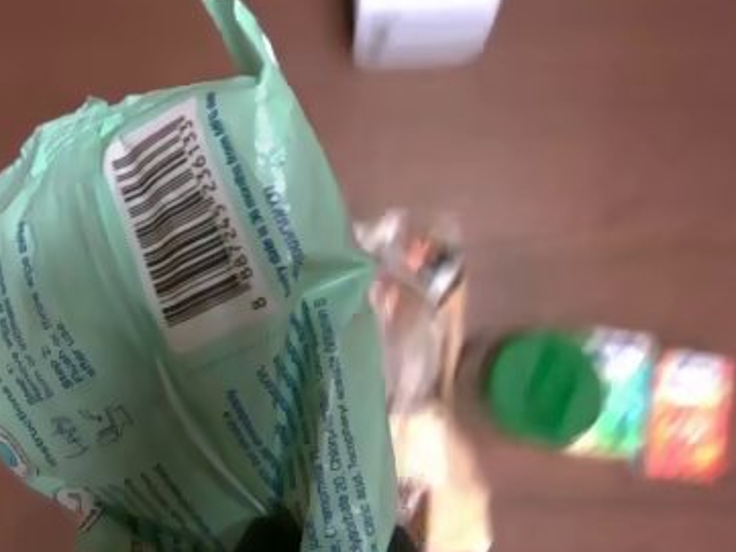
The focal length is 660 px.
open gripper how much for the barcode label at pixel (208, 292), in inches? Approx. 0.6 inches
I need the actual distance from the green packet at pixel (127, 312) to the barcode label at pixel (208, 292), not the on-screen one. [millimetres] Approx. 13 millimetres
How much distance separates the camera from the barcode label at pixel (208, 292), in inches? Approx. 3.5 inches
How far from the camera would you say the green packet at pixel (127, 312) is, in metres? Approx. 0.093 metres
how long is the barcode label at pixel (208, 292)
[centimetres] Approx. 3.0 centimetres
